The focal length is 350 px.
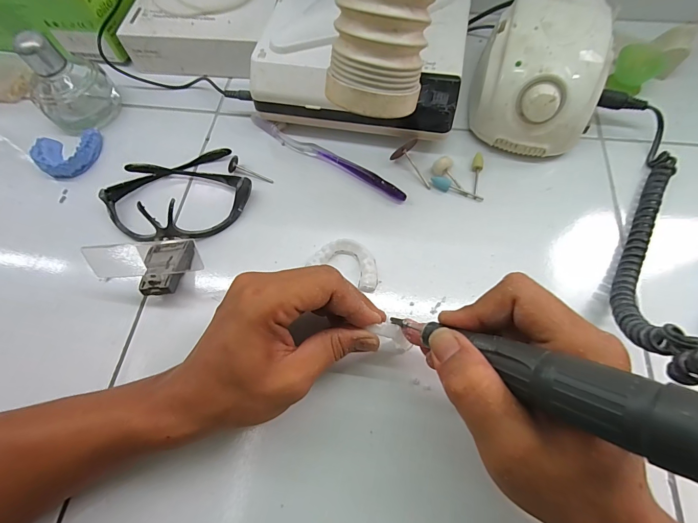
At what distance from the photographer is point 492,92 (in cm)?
31.6

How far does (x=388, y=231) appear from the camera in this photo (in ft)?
1.030

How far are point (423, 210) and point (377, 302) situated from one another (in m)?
0.099

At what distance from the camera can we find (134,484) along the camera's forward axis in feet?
0.804

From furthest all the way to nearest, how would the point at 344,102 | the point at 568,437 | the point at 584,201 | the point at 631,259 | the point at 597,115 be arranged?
the point at 597,115
the point at 584,201
the point at 631,259
the point at 344,102
the point at 568,437

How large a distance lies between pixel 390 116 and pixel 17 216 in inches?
24.12

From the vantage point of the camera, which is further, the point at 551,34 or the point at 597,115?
the point at 597,115

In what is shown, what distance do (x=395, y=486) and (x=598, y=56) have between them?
0.375 m

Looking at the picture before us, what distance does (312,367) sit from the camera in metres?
0.218

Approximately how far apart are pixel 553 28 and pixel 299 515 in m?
0.426

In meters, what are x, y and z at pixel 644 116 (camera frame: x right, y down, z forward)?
(0.285, -0.140, 0.335)

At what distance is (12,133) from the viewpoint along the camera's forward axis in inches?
17.31

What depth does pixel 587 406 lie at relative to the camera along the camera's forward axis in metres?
0.130

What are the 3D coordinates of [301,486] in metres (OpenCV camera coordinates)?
(-0.032, 0.154, 0.238)

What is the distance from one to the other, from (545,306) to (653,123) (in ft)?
0.982

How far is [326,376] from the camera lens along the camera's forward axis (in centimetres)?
26.5

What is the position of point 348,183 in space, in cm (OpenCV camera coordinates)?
(-0.1, -7.4, 33.0)

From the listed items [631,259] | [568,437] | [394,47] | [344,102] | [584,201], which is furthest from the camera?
[584,201]

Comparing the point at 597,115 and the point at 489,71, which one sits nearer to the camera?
the point at 489,71

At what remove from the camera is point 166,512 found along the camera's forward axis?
0.237m

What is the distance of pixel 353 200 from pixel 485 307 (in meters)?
0.176

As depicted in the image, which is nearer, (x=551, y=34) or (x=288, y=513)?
(x=288, y=513)

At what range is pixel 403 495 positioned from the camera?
23.4 centimetres
